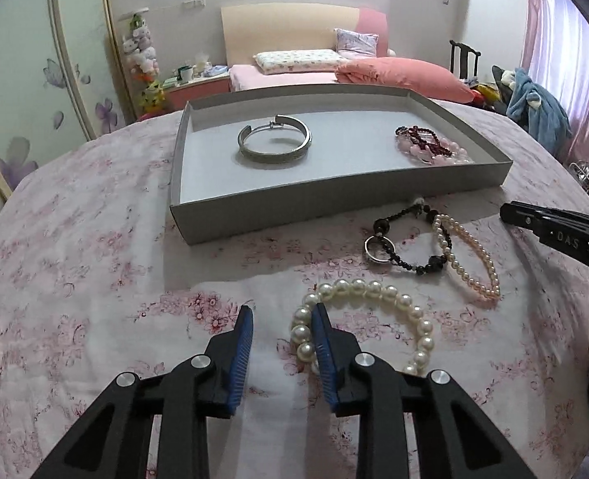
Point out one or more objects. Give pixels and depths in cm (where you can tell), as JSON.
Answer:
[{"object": "white pearl bracelet", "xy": [370, 289]}, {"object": "silver bangle", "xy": [274, 142]}, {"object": "grey tray", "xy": [325, 206], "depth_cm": 16.6}, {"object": "ring", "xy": [367, 255]}, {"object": "thin pinkish pearl strand", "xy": [471, 262]}]

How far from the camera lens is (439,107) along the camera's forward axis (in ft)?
0.92

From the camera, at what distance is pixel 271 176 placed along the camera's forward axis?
0.672ft

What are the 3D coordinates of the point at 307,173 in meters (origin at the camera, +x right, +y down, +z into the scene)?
(0.011, -0.055, 0.209)

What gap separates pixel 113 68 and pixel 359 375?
7.458ft

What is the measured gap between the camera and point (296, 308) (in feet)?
0.43

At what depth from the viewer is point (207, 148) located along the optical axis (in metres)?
0.24

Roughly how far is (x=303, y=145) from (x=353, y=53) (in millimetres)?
2155

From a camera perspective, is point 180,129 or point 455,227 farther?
point 180,129

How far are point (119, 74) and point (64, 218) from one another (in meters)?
2.09

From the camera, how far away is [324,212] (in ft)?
0.56

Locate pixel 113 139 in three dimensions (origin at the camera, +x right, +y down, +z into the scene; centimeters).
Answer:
(-27.0, -15.5, 29.1)

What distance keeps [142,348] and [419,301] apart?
160 mm

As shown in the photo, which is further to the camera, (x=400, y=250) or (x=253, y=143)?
(x=253, y=143)

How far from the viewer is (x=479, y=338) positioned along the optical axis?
115 millimetres

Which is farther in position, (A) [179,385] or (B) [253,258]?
(B) [253,258]

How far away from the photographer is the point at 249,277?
0.14 meters

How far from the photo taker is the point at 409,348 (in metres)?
0.12
